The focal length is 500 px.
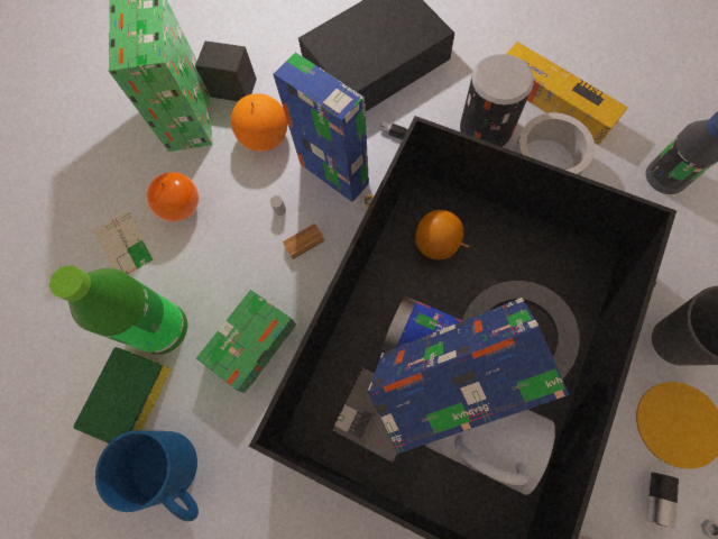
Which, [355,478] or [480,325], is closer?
[480,325]

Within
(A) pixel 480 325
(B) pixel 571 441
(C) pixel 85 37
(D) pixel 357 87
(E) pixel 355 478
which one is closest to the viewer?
(A) pixel 480 325

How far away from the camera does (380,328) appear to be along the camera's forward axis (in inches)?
24.40

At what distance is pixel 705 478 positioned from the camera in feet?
1.814

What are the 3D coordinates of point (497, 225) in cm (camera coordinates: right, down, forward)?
(18.2, -5.8, 65.6)

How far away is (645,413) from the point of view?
573 millimetres

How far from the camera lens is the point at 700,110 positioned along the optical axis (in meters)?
0.701

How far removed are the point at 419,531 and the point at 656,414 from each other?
324 mm

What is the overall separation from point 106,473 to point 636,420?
58.9cm

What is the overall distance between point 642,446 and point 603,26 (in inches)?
23.64

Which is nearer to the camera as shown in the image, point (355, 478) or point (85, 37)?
point (355, 478)

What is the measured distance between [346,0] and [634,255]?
1.885ft

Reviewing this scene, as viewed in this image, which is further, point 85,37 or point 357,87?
point 85,37

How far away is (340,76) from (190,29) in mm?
289

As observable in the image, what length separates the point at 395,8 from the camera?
0.715 m

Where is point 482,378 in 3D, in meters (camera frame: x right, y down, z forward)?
(0.099, 0.088, 0.399)

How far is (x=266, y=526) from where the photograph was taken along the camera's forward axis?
1.830ft

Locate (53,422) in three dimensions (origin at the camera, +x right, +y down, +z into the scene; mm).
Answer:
(-371, 186, 604)

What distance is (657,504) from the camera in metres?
0.527

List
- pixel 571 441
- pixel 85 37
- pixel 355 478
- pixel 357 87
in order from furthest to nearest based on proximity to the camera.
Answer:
1. pixel 85 37
2. pixel 357 87
3. pixel 355 478
4. pixel 571 441

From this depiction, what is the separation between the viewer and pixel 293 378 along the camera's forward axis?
1.682 ft

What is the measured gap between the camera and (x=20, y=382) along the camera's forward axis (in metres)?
0.622

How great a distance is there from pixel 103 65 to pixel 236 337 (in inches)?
19.81
